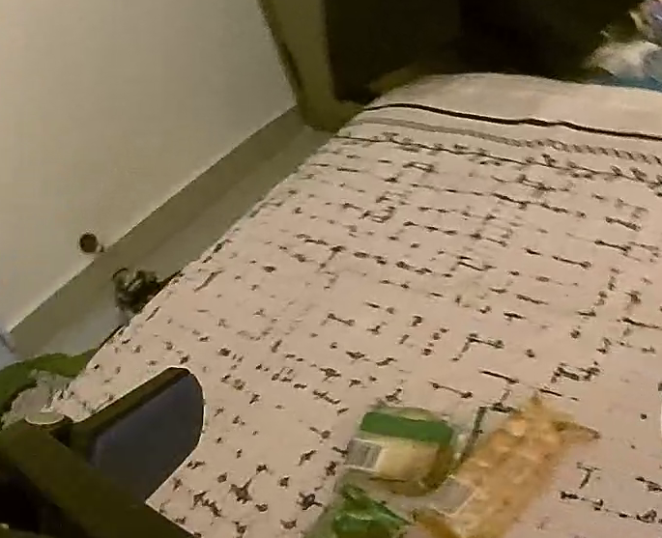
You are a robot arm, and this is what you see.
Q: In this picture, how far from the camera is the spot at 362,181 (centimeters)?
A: 61.6
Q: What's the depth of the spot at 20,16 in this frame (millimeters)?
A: 1291
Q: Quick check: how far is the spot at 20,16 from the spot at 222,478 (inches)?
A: 47.0
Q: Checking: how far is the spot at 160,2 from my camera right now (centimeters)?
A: 149.5
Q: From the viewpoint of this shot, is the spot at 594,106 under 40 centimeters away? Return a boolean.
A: False
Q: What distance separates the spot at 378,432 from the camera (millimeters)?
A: 392
